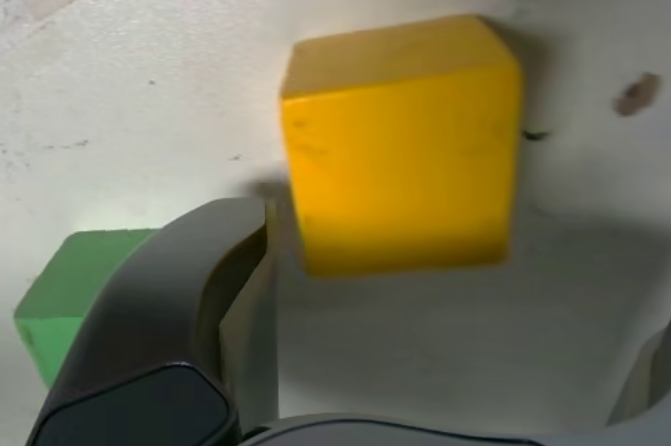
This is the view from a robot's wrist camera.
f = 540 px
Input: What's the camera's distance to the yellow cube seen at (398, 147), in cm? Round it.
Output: 10
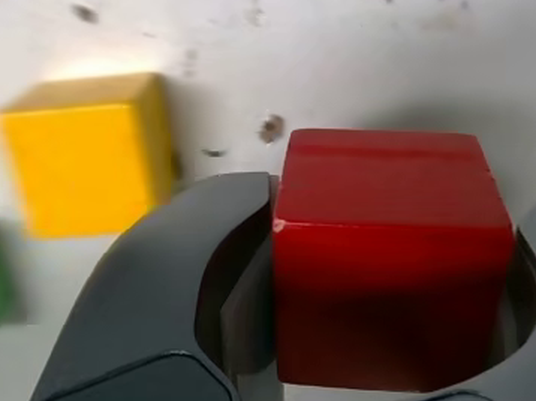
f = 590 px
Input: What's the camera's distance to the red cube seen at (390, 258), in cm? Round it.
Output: 10
